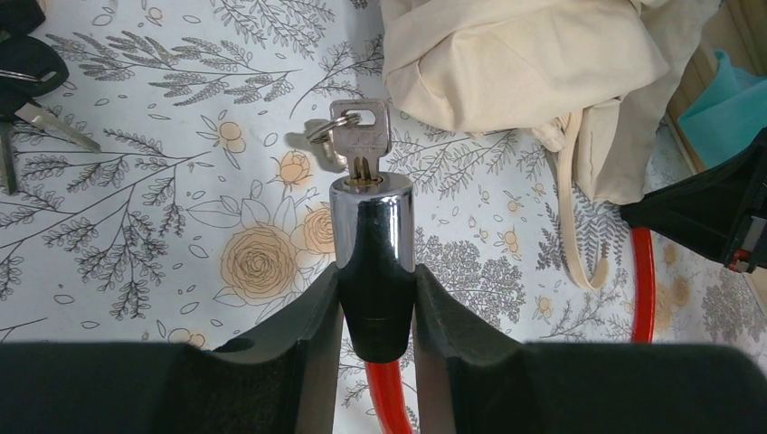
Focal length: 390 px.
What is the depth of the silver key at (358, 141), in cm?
11.8
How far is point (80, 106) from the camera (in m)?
0.177
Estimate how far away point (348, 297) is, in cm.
12.0
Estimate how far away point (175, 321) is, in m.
0.187
